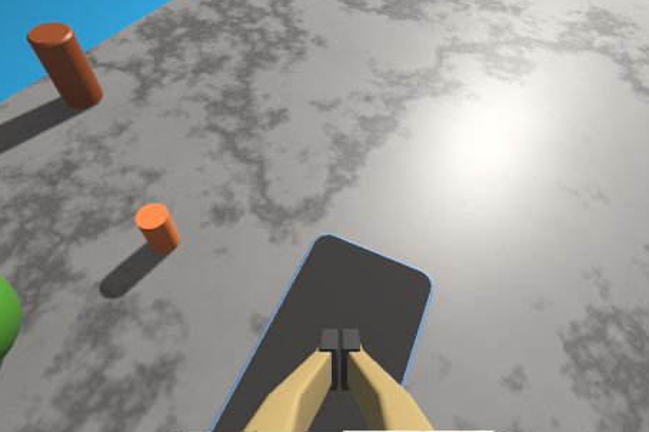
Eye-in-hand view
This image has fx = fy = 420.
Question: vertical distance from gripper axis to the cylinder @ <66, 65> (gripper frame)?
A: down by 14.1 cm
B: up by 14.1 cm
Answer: B

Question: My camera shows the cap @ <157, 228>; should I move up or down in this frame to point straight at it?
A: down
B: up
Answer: B

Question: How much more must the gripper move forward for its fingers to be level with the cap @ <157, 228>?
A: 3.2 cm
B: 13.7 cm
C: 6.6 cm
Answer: C

